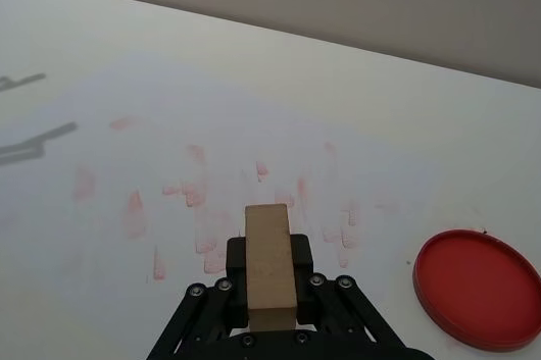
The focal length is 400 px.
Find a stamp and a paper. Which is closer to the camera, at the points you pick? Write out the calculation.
Stamp: at (267, 242), depth ≈ 15.3 cm
Paper: at (229, 118), depth ≈ 32.3 cm
Depths: 15.3 < 32.3
Closer to the camera: stamp
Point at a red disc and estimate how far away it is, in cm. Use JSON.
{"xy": [482, 288], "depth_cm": 22.1}
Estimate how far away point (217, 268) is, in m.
0.241
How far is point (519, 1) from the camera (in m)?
0.315
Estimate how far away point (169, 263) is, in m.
0.244
